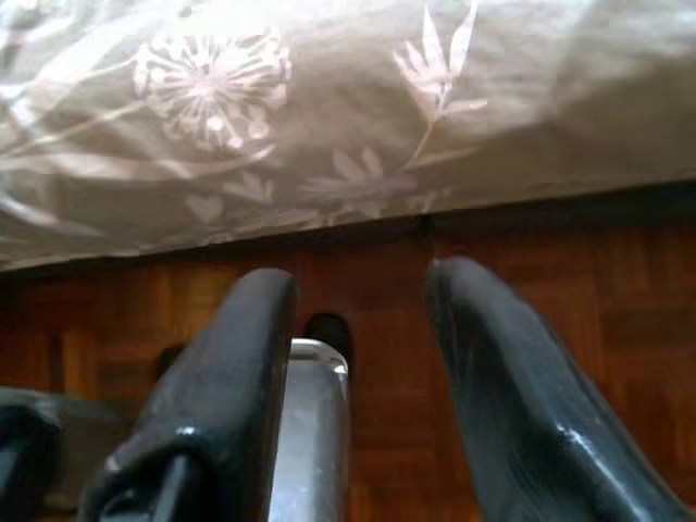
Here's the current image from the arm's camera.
> Less than 60 cm between the lens and pixel (210, 181)?
Yep
> Less than 100 cm between the lens and pixel (580, 293)?
Yep
> Less than 38 cm between the lens and pixel (598, 61)?
Yep
> Less than 18 cm between the lens and pixel (120, 81)?
Nope
> Less than 5 cm between the lens and pixel (435, 320)?
Nope
> Less than 30 cm between the lens and pixel (504, 56)?
Yep
